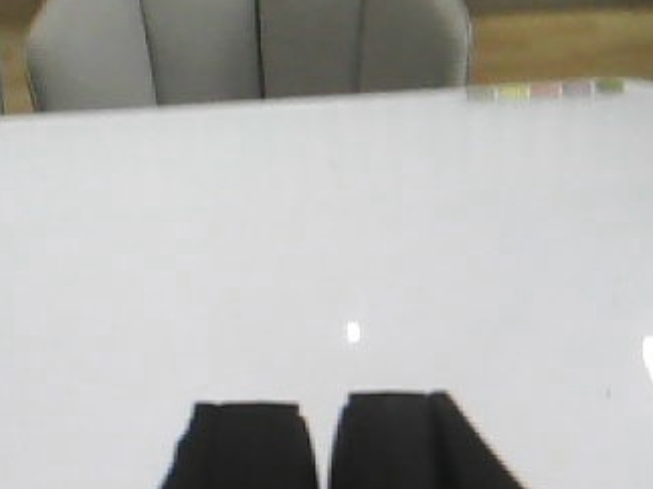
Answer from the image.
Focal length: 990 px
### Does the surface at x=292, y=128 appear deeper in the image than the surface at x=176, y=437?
yep

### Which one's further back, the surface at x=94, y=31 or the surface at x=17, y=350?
the surface at x=94, y=31

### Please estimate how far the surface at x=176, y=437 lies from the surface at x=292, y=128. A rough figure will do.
0.37 m

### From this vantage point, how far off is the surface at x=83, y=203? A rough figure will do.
0.73 m

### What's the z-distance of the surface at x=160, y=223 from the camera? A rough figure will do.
0.69 m

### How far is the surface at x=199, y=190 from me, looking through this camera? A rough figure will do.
0.73 m

